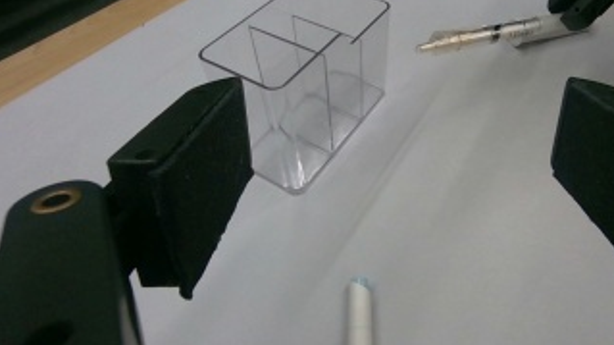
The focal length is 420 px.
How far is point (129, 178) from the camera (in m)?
0.069
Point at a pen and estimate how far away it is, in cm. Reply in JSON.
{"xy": [360, 307], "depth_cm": 22.8}
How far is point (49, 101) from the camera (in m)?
0.357
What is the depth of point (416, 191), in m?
0.293
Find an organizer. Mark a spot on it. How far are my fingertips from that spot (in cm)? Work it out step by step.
Where the fingertips would meet: at (411, 145), depth ~ 11.2 cm
Organizer: at (335, 68), depth ~ 26.4 cm
Ahead = object depth - fingertip depth = 26.4 - 11.2 = 15.2 cm
Right of the fingertips ~ -3.3 cm
Down from the fingertips ~ -4.0 cm
Straight-line distance = sqrt(ahead**2 + right**2 + down**2) = sqrt(15.2**2 + (-3.3)**2 + (-4.0)**2) = 16.1 cm
